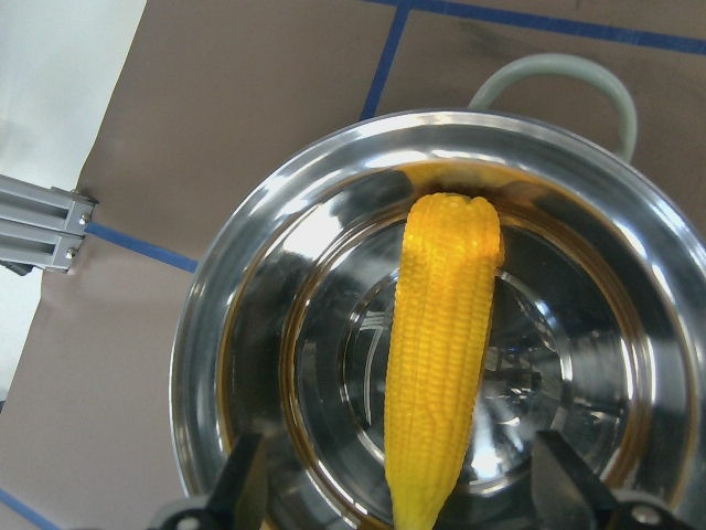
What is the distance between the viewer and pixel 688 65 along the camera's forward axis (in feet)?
1.002

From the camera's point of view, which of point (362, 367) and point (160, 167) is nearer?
point (362, 367)

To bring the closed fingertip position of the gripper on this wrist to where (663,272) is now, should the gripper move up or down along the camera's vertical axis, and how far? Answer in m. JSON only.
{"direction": "up", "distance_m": 0.055}

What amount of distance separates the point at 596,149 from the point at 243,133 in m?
0.275

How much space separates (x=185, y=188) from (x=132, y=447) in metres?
0.204

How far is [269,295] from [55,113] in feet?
1.110

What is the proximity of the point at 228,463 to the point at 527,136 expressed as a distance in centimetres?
16.1

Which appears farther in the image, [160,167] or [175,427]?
[160,167]

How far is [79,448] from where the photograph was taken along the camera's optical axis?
404 millimetres

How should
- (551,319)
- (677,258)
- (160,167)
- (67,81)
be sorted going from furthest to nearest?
(67,81) > (160,167) > (551,319) > (677,258)

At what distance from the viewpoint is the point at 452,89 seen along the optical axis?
0.348m

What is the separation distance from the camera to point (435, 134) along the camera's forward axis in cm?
21.5

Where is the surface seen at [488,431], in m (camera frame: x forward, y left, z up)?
(0.277, -0.071, -0.091)

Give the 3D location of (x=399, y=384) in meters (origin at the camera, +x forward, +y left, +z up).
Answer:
(0.245, -0.020, -0.058)

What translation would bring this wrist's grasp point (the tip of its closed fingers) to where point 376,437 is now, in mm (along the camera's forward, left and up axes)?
(132, 1, -41)

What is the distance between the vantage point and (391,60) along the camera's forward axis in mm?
365

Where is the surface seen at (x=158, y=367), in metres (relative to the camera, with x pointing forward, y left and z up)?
(0.391, 0.153, -0.079)

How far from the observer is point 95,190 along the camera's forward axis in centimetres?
43.0

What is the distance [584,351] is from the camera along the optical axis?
25.5cm

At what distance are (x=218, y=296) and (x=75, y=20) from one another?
0.380 meters

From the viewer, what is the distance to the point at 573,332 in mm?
259

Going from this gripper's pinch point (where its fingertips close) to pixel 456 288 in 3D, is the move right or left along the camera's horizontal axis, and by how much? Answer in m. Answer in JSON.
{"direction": "right", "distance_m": 0.034}

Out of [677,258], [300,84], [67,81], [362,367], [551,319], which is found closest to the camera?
[677,258]

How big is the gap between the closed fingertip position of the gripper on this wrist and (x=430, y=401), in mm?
80

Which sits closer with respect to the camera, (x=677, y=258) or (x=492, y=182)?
(x=677, y=258)

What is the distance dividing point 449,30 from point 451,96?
4.9 centimetres

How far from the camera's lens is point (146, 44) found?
433mm
